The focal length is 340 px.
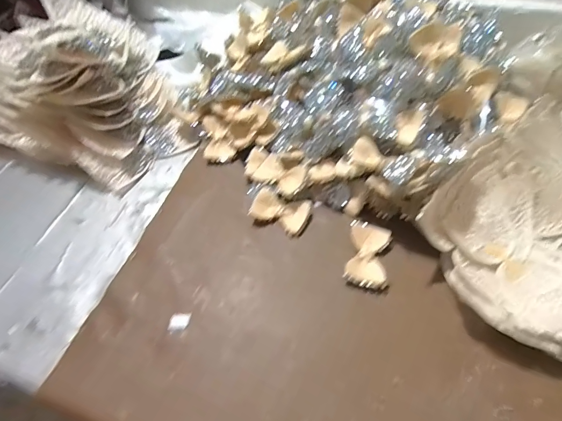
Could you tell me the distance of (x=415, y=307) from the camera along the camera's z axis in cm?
41.3

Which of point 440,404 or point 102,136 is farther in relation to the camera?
point 102,136

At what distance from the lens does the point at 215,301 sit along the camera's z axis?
438 millimetres

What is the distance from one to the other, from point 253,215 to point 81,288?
0.834 ft

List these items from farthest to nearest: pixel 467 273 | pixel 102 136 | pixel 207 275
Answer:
pixel 102 136 > pixel 207 275 > pixel 467 273

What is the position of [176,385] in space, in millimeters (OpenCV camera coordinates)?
(-117, 197, 380)

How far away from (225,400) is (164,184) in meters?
0.34

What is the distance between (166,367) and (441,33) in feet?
1.78

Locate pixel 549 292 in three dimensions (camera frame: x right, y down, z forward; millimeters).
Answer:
(300, 92, 378)

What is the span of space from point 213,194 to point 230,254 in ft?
0.39

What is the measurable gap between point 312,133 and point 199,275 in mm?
260

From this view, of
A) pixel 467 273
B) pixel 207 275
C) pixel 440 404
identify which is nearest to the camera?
pixel 440 404

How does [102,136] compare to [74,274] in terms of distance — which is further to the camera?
[102,136]

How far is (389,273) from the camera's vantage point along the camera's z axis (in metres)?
0.44

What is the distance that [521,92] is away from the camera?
530mm

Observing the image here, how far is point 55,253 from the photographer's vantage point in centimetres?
49.2

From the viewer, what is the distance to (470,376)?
0.36m

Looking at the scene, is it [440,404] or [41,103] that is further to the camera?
[41,103]

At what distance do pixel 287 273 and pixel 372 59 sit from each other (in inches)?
13.40

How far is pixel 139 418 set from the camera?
1.158ft

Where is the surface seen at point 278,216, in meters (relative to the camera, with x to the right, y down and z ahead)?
(-0.004, 0.009, 0.501)

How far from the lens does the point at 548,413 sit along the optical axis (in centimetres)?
34.4

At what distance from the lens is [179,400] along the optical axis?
0.37 metres
